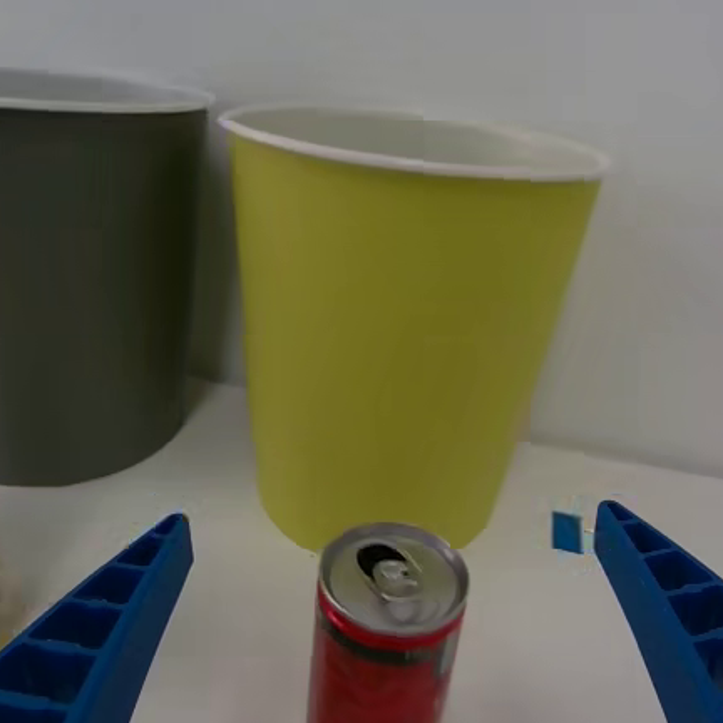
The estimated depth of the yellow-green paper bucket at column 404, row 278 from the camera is 29.2 centimetres.
